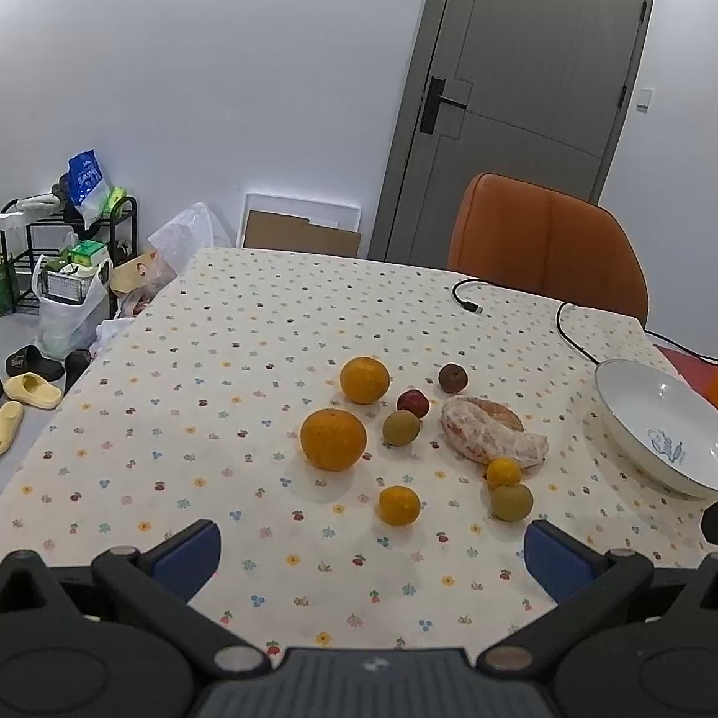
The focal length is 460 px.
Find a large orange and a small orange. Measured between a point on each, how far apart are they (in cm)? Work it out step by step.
Large orange: at (333, 439), depth ≈ 28.9 cm
Small orange: at (399, 504), depth ≈ 27.3 cm
Gap in the image plane ≈ 5.6 cm
Depth gap = 28.9 - 27.3 = 1.6 cm
Total distance = sqrt(gap in the image plane^2 + depth gap^2) = sqrt(5.6^2 + 1.6^2) = 5.8 cm
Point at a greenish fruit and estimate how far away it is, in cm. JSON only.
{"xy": [511, 501], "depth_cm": 29.2}
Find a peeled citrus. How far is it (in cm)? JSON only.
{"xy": [488, 432], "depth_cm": 34.1}
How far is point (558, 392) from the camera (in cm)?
44.7
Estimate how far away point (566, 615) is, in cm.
7.0
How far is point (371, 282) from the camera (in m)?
0.571
